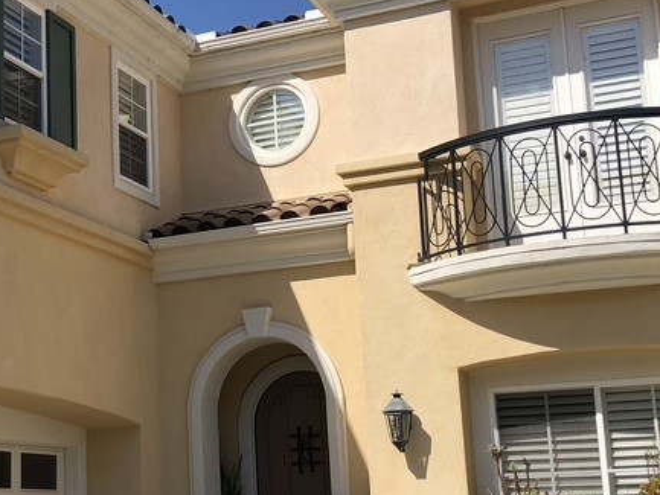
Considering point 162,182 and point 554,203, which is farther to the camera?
point 162,182

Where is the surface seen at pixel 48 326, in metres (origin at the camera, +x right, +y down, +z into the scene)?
(-2.62, 0.74, 11.27)

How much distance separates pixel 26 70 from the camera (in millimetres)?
11663

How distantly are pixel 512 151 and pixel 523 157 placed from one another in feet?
0.42

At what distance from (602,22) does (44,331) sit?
609 cm

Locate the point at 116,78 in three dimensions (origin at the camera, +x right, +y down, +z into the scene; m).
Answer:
(-2.31, -1.84, 13.28)

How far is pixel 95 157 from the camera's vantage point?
41.4ft

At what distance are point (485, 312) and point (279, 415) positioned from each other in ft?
11.1

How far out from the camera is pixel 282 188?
13998 millimetres

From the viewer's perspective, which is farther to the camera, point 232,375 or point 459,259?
point 232,375

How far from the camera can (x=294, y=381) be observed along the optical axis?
45.6 ft

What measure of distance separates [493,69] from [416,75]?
0.83 meters

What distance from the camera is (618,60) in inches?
482

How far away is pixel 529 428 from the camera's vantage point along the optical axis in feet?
38.0

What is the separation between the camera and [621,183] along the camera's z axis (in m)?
10.7

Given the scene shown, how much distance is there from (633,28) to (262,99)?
4.19 m

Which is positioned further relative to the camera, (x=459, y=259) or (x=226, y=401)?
(x=226, y=401)

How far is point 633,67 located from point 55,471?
22.8 feet

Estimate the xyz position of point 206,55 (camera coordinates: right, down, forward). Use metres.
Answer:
(-1.45, -2.25, 14.46)

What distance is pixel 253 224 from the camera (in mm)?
12822

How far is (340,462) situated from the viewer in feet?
40.4
